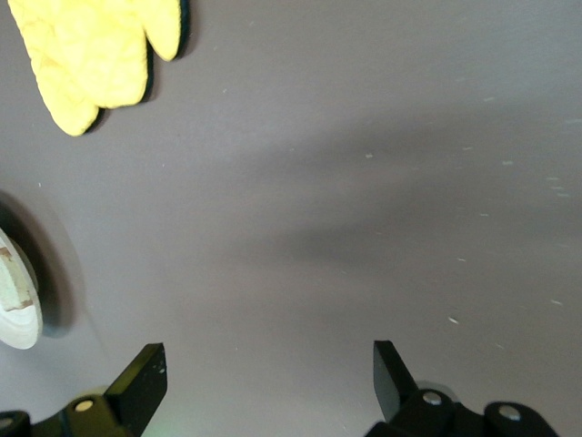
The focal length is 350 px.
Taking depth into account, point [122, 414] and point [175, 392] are 46cm apart.
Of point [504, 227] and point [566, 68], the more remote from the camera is point [504, 227].
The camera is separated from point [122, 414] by 11cm.
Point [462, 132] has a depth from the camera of 24cm.
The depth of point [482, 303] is 27cm.
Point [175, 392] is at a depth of 51cm.
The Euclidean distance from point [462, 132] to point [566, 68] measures 6cm.
